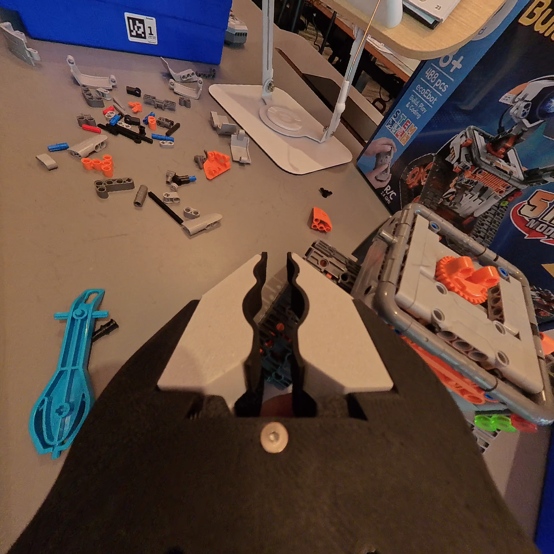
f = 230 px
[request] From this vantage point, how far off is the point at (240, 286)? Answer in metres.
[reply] 0.101 m
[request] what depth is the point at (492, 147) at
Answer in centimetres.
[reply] 24.0 cm
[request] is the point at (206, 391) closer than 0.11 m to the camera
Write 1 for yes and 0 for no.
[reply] 1
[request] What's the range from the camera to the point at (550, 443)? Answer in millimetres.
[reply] 223 mm
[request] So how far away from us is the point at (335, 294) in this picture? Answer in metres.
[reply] 0.097 m
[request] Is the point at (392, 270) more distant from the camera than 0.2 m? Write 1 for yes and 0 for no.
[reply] 0
